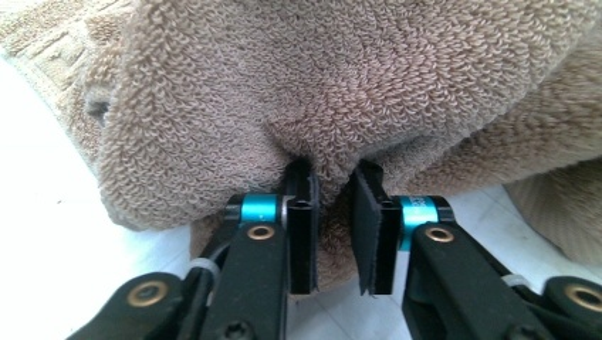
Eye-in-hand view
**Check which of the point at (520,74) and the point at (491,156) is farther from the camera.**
the point at (491,156)

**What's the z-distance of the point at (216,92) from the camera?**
0.080 m

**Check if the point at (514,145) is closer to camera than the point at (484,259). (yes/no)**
no

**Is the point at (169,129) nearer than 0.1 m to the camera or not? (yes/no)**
yes

